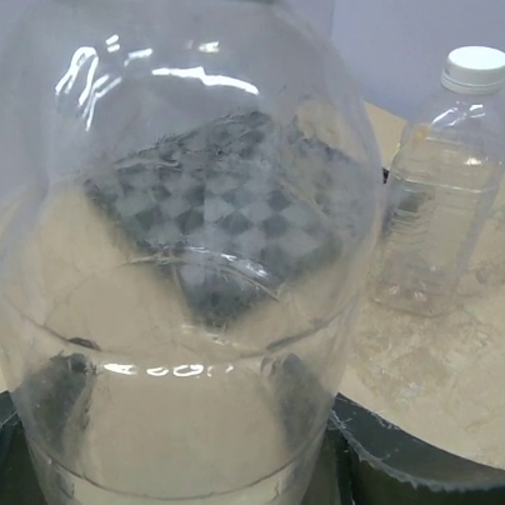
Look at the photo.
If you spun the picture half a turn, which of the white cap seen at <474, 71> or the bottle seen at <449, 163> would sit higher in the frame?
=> the bottle
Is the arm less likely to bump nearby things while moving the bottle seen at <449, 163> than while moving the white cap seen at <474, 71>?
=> no
